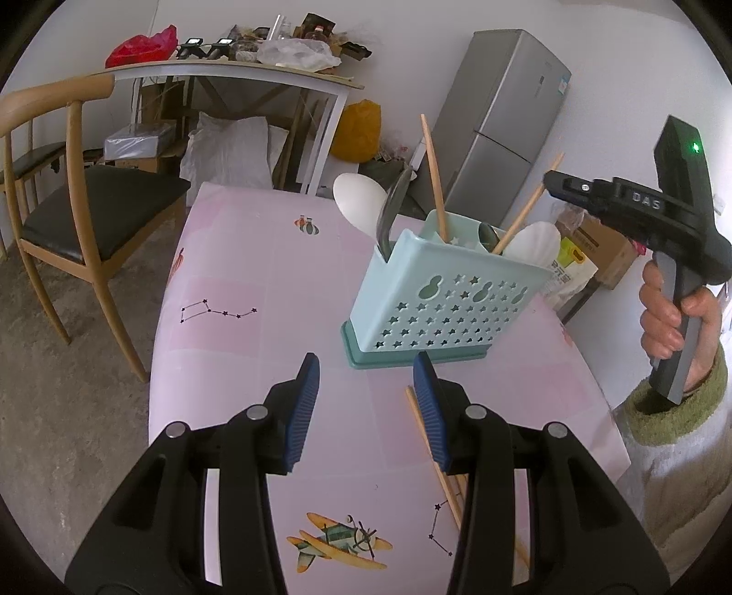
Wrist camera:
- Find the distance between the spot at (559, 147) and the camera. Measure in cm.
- 149.1 centimetres
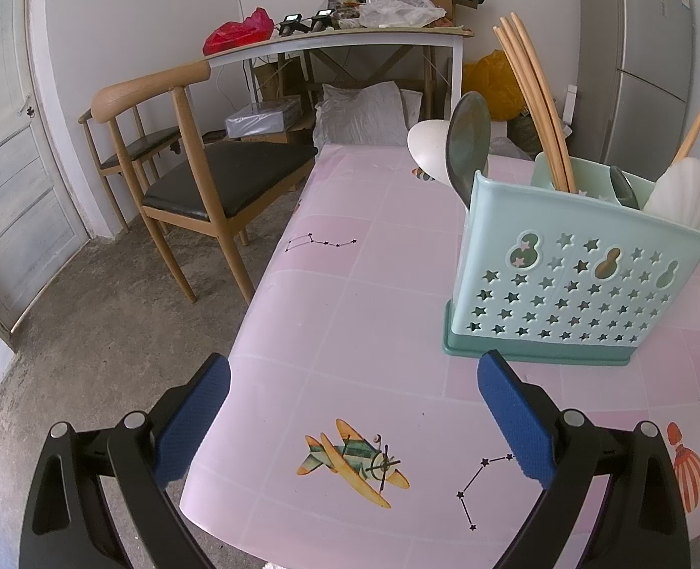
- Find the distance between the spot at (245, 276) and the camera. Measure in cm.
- 64.2 centimetres
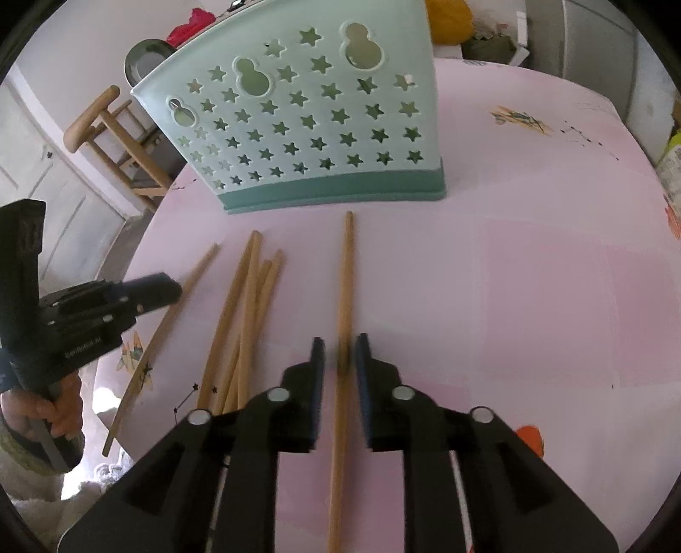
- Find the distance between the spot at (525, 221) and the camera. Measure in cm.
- 13.1 centimetres
